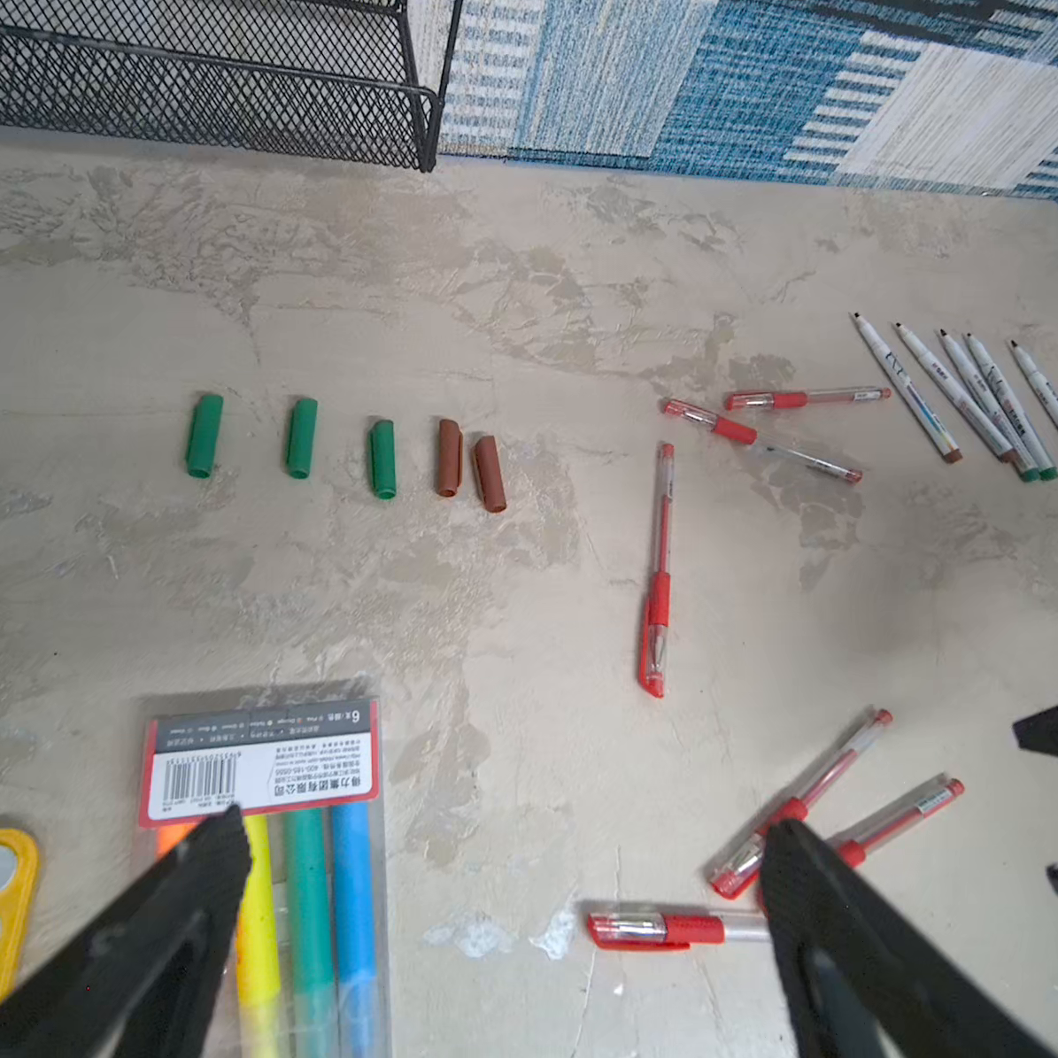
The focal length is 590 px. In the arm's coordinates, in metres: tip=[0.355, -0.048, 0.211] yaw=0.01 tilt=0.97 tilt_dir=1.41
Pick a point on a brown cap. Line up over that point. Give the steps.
Brown cap: at (486, 458)
Where the gripper would land: (404, 848)
Error right in the image ≈ 0.031 m
Error up in the image ≈ 0.185 m
Image right, in the arm's axes = (cos(yaw), sin(yaw)) = (cos(0.01), sin(0.01)) = (1.000, 0.010)
Image up, in the arm's axes = (-sin(yaw), cos(yaw)) = (-0.010, 1.000)
Move = error right × image right + error up × image up = 0.031 × (1.000, 0.010) + 0.185 × (-0.010, 1.000) = (0.029, 0.185) m
Goal = tip + move = (0.355, -0.048) + (0.029, 0.185) = (0.384, 0.137) m
Length of the move = √(0.029² + 0.185²) = 0.187 m
Lined up already (within 0.02 m)? 0.187 ≥ 0.02, so no
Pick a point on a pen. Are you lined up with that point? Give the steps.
Pen: at (734, 875)
Where the gripper would land: (404, 848)
Error right in the image ≈ 0.157 m
Error up in the image ≈ -0.012 m
Image right, in the arm's axes = (cos(yaw), sin(yaw)) = (cos(0.01), sin(0.01)) = (1.000, 0.010)
Image up, in the arm's axes = (-sin(yaw), cos(yaw)) = (-0.010, 1.000)
Move = error right × image right + error up × image up = 0.157 × (1.000, 0.010) + (-0.012) × (-0.010, 1.000) = (0.157, -0.010) m
Goal = tip + move = (0.355, -0.048) + (0.157, -0.010) = (0.512, -0.058) m
Length of the move = √(0.157² + (-0.010)²) = 0.157 m
Lined up (within 0.02 m)? 0.157 ≥ 0.02, so no
